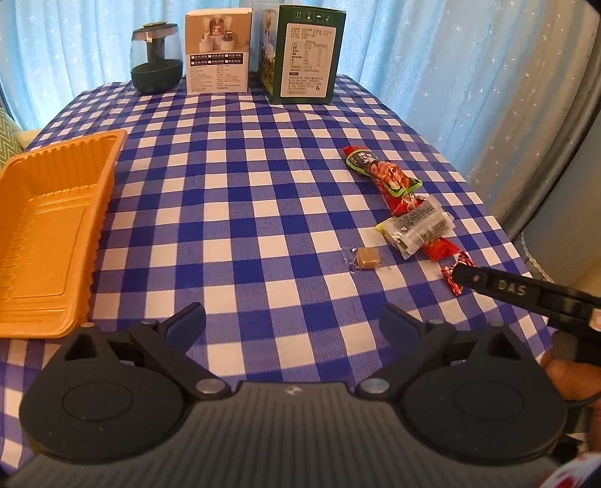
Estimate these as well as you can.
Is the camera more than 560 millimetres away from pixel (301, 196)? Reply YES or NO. NO
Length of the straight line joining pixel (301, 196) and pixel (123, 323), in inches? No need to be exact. About 10 inches.
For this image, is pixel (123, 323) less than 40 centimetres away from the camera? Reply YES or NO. YES
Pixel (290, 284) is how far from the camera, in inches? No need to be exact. Its depth is about 10 inches.
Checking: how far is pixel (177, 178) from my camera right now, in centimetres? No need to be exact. Roughly 34 centimetres from the viewpoint.
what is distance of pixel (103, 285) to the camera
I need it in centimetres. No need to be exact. 23 centimetres from the camera.
